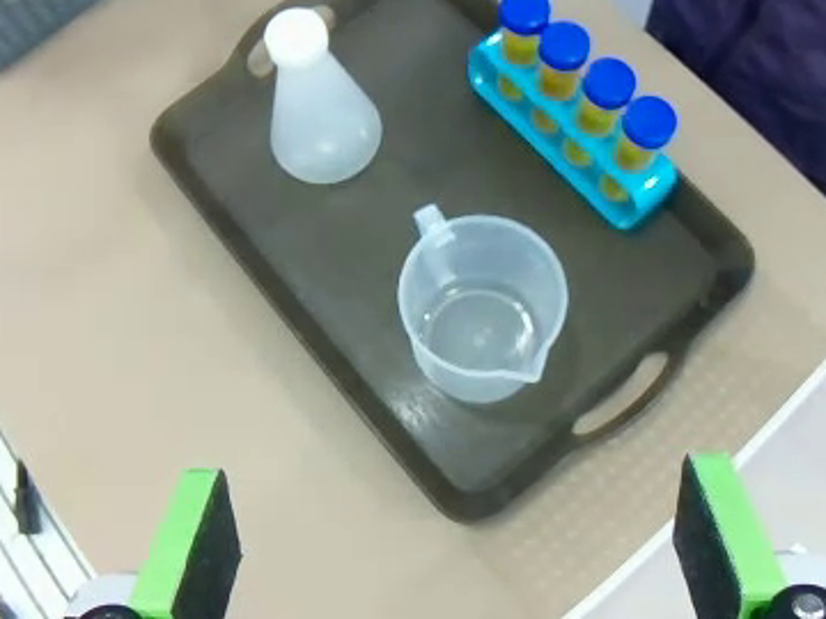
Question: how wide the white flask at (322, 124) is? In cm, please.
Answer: 6 cm

